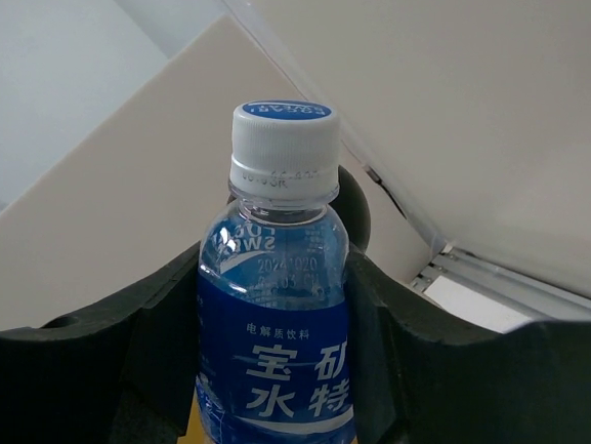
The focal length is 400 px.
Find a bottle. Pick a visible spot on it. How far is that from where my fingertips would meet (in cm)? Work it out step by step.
Where the fingertips would meet: at (274, 250), depth ≈ 14.9 cm
Bottle: at (273, 345), depth ≈ 10.3 cm
Forward = object depth − fingertip depth = 10.3 − 14.9 = -4.6 cm
Right of the fingertips ≈ 0.2 cm
Down from the fingertips ≈ 1.8 cm
Distance = √(forward² + right² + down²) = √((-4.6)² + 0.2² + 1.8²) = 4.9 cm
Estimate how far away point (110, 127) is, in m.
0.62
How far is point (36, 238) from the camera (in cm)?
61.8
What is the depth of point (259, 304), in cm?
10.2
